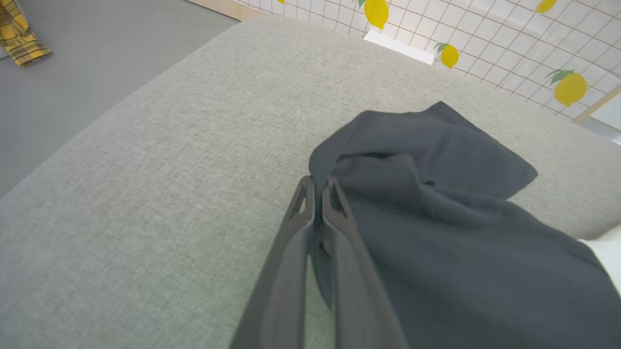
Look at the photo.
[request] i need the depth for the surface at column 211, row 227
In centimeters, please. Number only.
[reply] 15.3
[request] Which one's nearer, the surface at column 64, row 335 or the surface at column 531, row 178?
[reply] surface at column 64, row 335
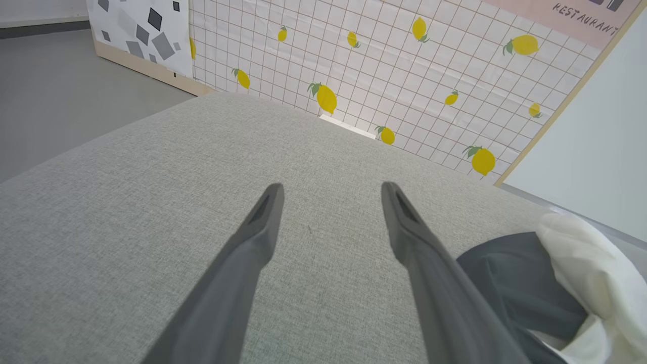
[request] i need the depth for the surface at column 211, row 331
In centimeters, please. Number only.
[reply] 5.6
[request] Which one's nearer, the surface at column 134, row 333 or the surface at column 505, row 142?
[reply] surface at column 134, row 333
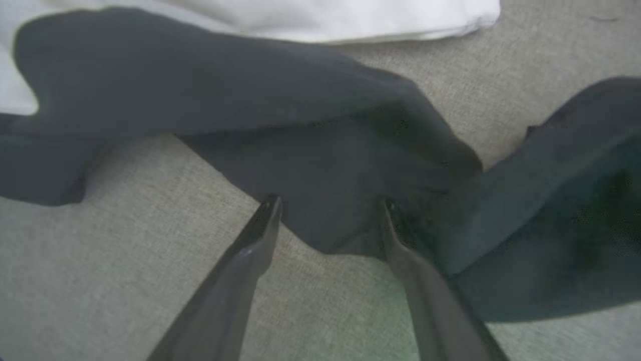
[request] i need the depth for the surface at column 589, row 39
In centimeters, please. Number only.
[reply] 10.2
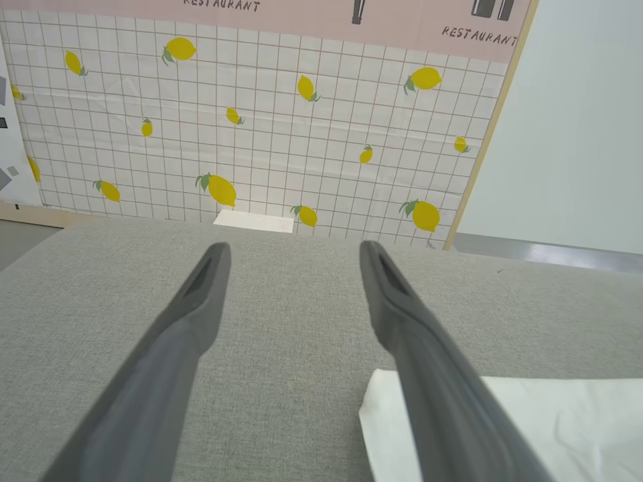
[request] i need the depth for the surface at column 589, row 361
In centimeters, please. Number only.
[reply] 30.9
